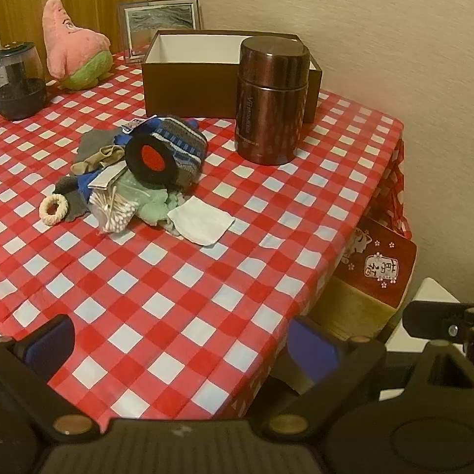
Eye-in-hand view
**Question:** Shove the dark jar away from the tall brown canister: does it go left or right in this picture?
**Answer:** left

**Question:** If a tool sweeps the pink starfish plush leftward in the camera image, does the pink starfish plush get closer to the tall brown canister?
**Answer:** no

**Question:** With a close-up lens at one fixed working distance, which of the white folded cloth at pixel (200, 225) or the dark jar would take less scanning to image completely?
**Answer:** the white folded cloth

**Question:** If the camera pans left, will the pink starfish plush drift toward the middle of the frame?
**Answer:** yes

